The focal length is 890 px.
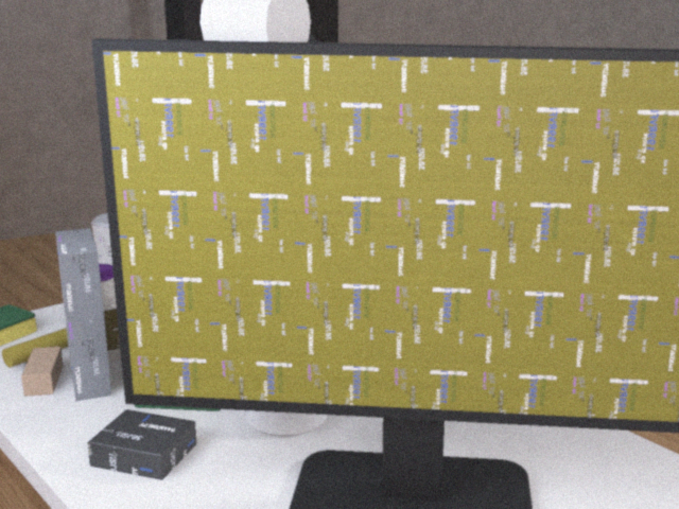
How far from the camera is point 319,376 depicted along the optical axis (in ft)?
2.547

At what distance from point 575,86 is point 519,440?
41.5cm

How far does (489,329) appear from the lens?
29.20 inches

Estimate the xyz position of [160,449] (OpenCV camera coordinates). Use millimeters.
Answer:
(-172, 188, 869)

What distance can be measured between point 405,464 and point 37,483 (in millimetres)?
371

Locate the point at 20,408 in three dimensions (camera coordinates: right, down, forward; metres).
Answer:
(-0.354, 0.171, 1.008)

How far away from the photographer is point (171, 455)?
88.0cm

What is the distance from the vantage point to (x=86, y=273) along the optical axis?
0.980 meters

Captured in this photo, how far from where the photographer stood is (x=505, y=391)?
75.8 cm

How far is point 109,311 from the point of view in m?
1.099

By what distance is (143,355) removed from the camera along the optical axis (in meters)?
0.791

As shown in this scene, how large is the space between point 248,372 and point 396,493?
0.178 m

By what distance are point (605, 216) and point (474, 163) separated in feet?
0.367

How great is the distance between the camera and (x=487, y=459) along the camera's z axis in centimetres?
87.8

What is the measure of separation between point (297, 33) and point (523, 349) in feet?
1.142

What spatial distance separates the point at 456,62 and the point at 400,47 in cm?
4.4

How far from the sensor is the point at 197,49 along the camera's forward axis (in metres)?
0.698

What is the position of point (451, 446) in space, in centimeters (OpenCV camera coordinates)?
(11.6, 19.9, 92.0)
